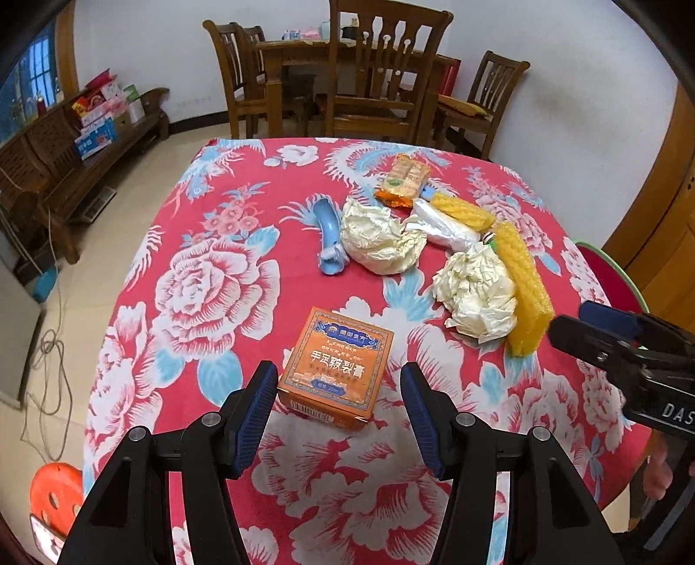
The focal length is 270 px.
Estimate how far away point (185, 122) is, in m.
1.803
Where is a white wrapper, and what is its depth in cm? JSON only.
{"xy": [474, 287], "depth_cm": 16.4}
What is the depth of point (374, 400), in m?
0.110
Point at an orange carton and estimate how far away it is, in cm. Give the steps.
Pixel: (331, 377)
Edge pixels: (291, 355), (379, 383)
Size in the image = √((379 − 291)² + (383 − 355)²) = 92 px
Physical size ≈ 4.2 cm
Distance = focal length × physical size / size in the image = 270 × 4.2 / 92 = 12.3 cm
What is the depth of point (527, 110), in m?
1.008
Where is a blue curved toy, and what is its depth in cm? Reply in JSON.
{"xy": [334, 257], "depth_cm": 20.4}
